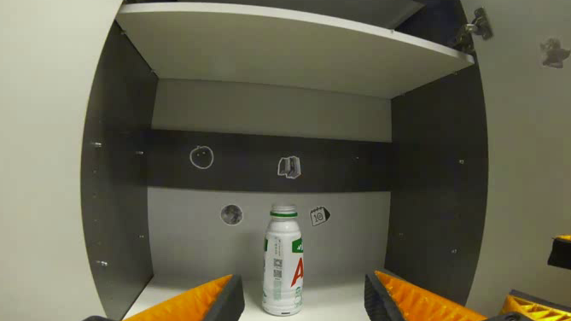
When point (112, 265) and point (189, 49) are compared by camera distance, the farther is point (189, 49).
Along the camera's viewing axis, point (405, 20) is 48 cm out.
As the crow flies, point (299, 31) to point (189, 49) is 17 cm.
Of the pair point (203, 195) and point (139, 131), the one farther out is point (203, 195).
